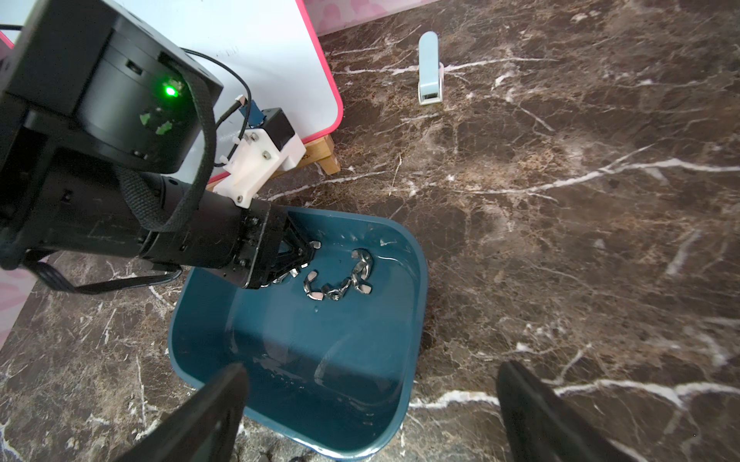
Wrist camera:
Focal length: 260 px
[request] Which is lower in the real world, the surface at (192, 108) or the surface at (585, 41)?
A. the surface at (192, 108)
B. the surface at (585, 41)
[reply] B
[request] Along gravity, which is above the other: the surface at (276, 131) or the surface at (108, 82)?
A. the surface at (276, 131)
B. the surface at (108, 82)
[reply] B
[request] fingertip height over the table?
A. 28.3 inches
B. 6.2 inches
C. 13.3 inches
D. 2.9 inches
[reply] B
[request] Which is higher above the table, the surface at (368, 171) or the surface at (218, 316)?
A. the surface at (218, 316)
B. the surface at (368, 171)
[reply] A
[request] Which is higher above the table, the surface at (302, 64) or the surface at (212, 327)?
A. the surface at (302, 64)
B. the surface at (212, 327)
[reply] A
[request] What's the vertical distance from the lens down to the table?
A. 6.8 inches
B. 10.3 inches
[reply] B
